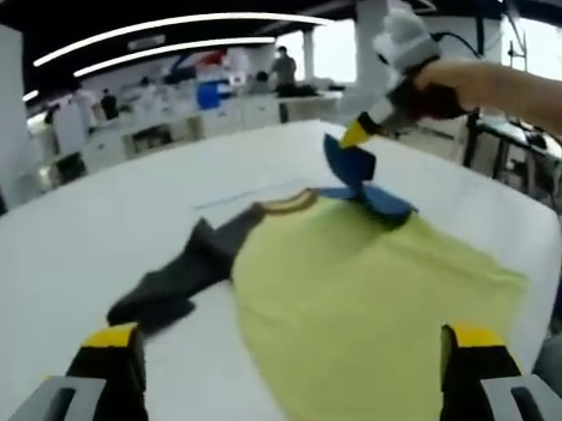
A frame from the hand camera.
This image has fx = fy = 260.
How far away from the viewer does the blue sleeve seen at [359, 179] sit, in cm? 35.3 centimeters
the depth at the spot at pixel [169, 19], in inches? 132.6 inches
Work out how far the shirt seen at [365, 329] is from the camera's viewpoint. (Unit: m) 0.230 meters
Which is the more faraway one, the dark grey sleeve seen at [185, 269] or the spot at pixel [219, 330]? the dark grey sleeve seen at [185, 269]
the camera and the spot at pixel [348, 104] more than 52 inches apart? yes
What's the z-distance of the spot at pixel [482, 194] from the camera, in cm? 47.1 centimeters
